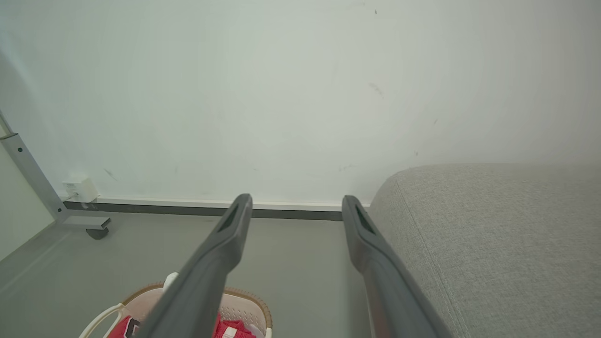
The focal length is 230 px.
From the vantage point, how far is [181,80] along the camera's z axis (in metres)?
0.60

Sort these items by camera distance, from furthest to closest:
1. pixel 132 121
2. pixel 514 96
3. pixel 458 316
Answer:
pixel 132 121
pixel 514 96
pixel 458 316

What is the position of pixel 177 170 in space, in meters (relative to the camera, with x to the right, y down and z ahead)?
(-0.409, -0.058, 0.758)

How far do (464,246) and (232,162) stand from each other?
0.63m

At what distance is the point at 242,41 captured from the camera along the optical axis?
1.757 feet

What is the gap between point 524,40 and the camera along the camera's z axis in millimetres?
461

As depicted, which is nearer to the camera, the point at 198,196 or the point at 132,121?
the point at 132,121

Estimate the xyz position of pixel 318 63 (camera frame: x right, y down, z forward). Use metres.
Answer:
(0.044, -0.298, 0.544)

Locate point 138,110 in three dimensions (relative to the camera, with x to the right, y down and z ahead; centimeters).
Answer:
(-47.5, -22.8, 65.8)

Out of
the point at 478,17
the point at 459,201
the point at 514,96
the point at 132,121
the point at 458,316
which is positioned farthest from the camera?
the point at 132,121

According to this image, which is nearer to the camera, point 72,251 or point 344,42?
point 344,42

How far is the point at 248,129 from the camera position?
65.4 cm

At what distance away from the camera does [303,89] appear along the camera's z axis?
0.58 metres

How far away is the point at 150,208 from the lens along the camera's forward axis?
858mm

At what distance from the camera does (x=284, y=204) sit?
2.539 feet

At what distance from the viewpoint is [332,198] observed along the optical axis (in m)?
0.75

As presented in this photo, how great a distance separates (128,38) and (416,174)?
0.75 meters

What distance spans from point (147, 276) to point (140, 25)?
665 mm

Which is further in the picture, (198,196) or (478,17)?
(198,196)

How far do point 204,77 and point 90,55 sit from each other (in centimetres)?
32.7

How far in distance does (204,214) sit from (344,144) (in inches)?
22.55

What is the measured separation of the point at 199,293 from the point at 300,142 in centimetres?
61.5

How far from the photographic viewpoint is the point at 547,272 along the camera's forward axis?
0.650ft
